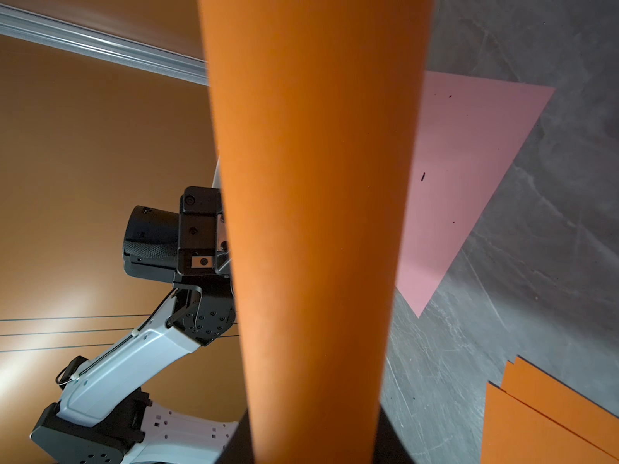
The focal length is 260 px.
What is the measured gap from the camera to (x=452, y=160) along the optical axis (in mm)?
246

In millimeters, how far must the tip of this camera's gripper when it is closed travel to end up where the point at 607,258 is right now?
176

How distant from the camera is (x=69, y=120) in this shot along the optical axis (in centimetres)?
62.3

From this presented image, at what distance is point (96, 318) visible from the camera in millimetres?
697

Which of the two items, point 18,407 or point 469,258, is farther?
point 18,407

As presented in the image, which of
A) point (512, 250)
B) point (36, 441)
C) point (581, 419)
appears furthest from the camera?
point (36, 441)

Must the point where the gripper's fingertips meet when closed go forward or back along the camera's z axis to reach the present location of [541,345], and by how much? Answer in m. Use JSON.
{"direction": "forward", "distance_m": 0.075}

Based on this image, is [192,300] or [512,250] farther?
[192,300]

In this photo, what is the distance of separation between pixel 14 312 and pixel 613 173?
1.03 metres

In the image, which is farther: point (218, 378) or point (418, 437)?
point (218, 378)

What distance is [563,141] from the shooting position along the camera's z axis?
6.51 inches

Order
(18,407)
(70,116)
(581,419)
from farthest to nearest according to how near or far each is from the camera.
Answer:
(18,407) → (70,116) → (581,419)

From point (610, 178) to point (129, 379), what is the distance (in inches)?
18.82

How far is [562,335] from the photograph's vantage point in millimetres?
161

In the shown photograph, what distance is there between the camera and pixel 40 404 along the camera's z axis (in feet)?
2.25

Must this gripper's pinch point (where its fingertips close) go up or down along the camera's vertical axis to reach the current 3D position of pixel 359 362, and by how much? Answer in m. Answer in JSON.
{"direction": "up", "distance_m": 0.023}

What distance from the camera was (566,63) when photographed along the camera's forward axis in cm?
16.6

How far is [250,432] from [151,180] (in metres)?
0.77

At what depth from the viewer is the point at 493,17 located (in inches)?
8.45

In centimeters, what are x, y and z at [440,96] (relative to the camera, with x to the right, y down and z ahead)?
(13.6, -13.1, 26.3)

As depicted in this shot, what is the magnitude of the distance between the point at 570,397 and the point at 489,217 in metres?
0.12

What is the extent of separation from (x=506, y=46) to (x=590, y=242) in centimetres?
15.4

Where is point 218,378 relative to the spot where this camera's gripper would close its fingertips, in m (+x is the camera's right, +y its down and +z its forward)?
(-0.285, 0.374, 0.726)

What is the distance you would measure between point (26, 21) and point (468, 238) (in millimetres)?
914

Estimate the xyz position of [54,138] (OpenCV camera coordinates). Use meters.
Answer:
(-0.600, -0.205, 0.619)

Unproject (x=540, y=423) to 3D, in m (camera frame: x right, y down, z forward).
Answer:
(0.150, 0.116, 0.169)

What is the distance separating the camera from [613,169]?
5.64 inches
